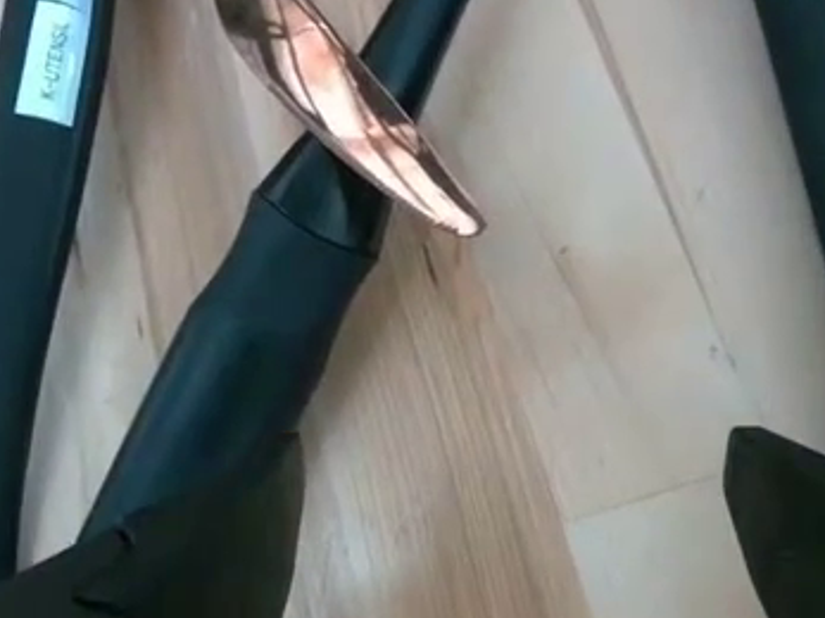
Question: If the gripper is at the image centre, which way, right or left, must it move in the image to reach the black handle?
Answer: left

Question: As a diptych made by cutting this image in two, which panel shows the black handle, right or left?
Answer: left

